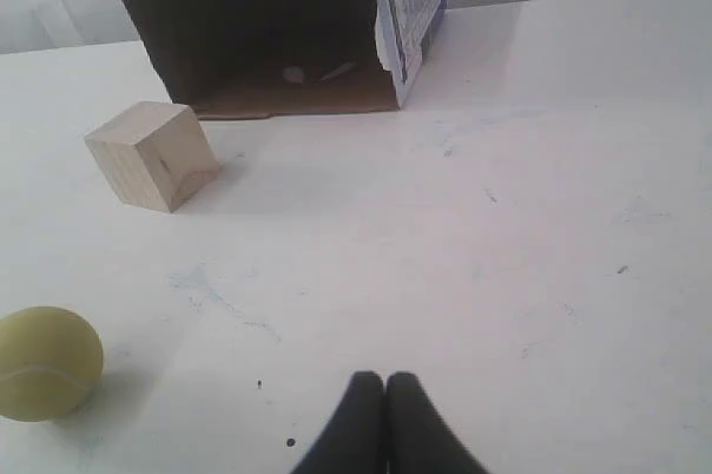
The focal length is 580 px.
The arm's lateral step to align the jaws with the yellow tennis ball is 15.6 centimeters to the left.
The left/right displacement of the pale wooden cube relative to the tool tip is 16.3 centimeters to the left.
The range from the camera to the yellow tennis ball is 28.1 centimeters.
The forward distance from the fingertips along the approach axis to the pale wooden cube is 33.6 centimeters.
